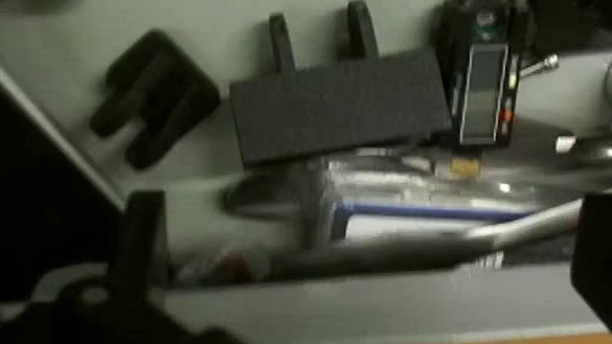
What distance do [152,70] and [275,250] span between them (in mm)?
105

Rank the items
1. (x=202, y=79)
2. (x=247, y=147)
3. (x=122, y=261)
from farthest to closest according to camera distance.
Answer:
(x=202, y=79) → (x=247, y=147) → (x=122, y=261)

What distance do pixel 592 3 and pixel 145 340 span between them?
26.3 centimetres

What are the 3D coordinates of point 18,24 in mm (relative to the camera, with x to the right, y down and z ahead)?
(-111, -57, 284)

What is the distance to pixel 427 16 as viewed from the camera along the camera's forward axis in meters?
0.310

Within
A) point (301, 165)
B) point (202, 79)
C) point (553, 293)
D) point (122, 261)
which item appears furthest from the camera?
point (301, 165)

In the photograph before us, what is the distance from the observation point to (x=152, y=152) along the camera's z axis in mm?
286

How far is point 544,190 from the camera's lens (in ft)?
1.058

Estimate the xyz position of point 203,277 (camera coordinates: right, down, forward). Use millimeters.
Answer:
(-45, 46, 338)

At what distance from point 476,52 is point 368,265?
9.2 cm

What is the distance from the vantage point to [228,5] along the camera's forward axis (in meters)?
0.294

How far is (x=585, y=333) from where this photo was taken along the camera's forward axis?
0.777ft

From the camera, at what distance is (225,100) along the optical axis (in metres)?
0.309

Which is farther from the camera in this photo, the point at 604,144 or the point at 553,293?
the point at 604,144

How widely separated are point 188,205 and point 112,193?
4.9cm

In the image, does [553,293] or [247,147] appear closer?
[553,293]

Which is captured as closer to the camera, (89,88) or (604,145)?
(89,88)

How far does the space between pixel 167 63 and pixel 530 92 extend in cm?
15.3

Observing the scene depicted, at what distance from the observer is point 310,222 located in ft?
1.079

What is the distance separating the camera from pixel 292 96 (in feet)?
0.913

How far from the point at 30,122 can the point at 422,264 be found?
15.1 centimetres

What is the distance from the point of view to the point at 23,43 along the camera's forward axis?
0.943 ft

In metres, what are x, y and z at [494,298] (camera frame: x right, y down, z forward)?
(0.058, 0.039, 0.250)
